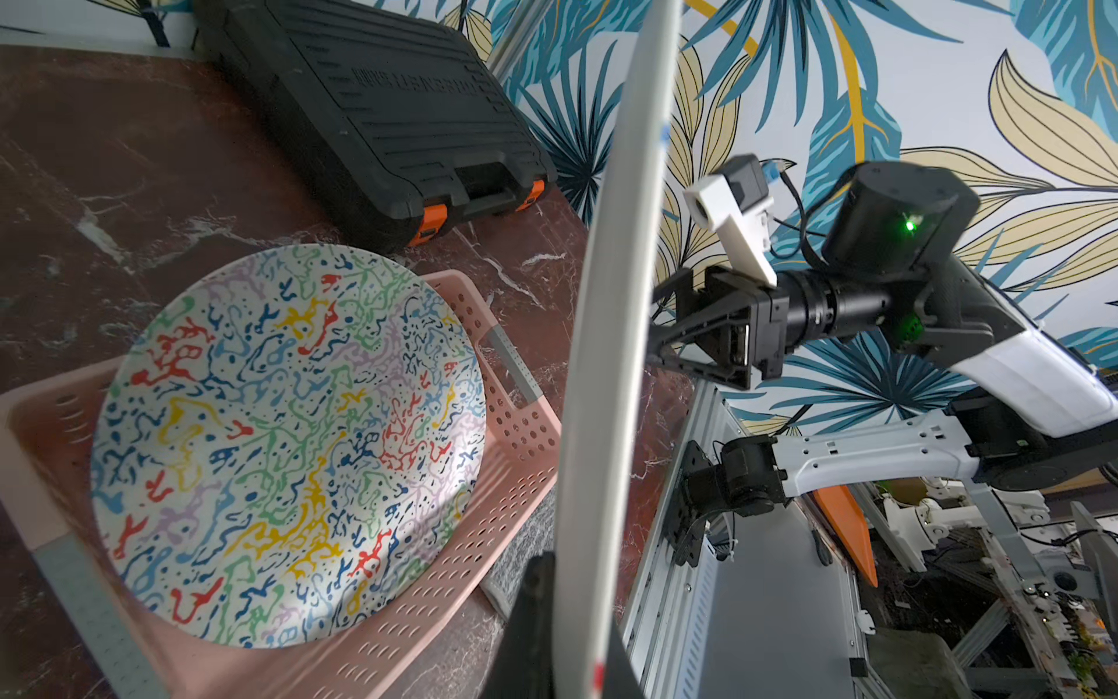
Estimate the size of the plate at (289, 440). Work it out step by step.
Actual size ≈ 24.5 cm
Edges: (130, 351), (447, 541)
Size in pixels = sqrt((447 - 130)^2 + (541 - 351)^2) = 370 px
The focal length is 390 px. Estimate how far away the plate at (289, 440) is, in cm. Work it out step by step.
Distance = focal length * actual size / size in pixels = 390 * 24.5 / 370 = 25.8 cm
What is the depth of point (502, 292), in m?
0.542
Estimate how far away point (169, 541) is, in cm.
20.8
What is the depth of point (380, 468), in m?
0.308
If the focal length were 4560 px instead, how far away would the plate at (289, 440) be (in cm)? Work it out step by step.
Distance = focal length * actual size / size in pixels = 4560 * 24.5 / 370 = 301.9 cm
